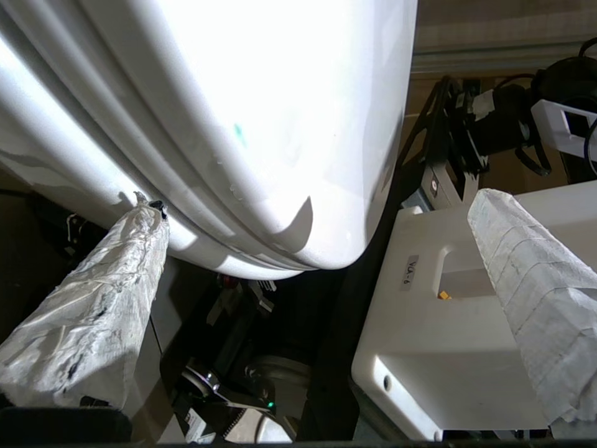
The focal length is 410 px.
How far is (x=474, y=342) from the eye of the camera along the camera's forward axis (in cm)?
27.8

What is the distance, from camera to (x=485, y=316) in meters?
0.29

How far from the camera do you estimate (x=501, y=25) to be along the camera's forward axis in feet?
3.50

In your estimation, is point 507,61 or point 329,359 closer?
point 329,359

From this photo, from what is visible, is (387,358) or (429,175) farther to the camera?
(429,175)

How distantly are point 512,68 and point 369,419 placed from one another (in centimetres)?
106.6

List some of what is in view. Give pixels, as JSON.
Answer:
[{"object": "small teal fleck", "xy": [238, 132]}]

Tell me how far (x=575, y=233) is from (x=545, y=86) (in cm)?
29.5

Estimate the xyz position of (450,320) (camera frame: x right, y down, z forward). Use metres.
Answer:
(0.110, 0.070, 0.297)

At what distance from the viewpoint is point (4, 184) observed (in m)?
0.47

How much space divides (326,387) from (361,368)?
1.42 inches

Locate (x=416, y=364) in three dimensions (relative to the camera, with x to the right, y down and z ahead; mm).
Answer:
(88, 105, 305)

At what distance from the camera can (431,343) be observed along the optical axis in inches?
11.51

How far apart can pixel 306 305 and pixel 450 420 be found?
0.17 metres

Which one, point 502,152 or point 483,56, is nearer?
point 502,152

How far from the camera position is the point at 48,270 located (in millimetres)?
540

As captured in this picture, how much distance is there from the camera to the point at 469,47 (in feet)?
3.63

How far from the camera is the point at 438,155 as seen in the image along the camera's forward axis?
0.52 m
